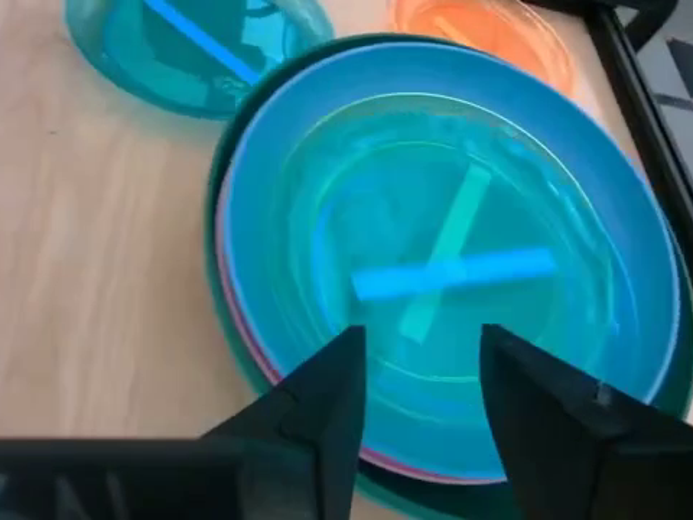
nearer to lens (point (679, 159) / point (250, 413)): point (250, 413)
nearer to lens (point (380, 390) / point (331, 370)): point (331, 370)
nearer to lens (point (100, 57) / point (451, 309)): point (451, 309)
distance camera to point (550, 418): 0.070 m
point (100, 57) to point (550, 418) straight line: 0.298 m
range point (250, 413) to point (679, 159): 0.391 m
